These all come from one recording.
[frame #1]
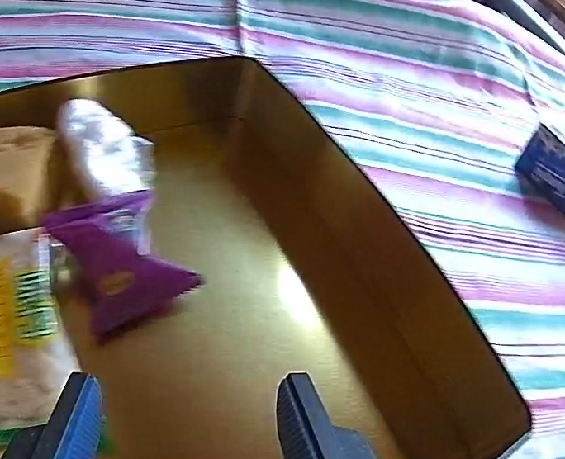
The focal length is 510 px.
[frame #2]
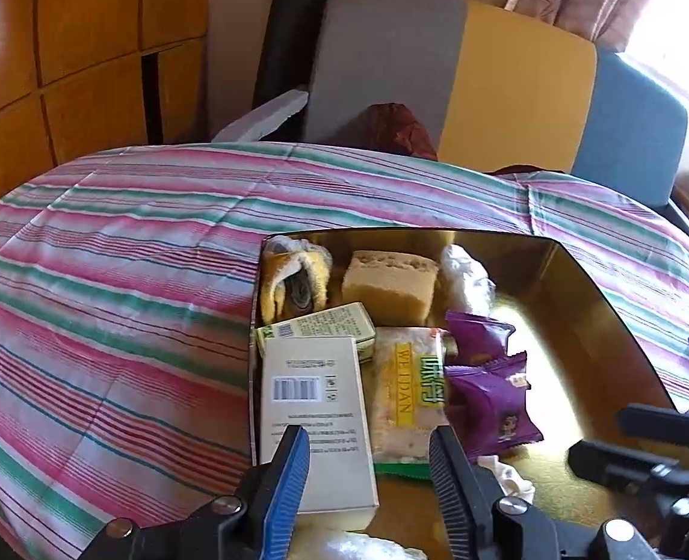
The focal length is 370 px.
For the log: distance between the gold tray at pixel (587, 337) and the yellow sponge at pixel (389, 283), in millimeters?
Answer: 189
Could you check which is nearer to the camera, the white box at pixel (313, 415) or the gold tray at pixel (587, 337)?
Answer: white box
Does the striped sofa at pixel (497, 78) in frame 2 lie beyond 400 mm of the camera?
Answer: yes
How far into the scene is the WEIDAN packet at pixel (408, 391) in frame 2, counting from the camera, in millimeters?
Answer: 205
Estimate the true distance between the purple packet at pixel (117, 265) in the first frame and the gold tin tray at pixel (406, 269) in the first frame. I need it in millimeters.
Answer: 138
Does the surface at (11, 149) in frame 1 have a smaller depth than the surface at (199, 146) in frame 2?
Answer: yes
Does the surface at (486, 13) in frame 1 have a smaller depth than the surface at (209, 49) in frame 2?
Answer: yes
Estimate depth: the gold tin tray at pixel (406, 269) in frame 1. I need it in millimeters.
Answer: 247
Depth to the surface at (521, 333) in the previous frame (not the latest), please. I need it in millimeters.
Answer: 298
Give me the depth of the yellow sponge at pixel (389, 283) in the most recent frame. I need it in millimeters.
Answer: 259
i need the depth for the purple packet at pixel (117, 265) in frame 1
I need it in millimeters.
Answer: 207
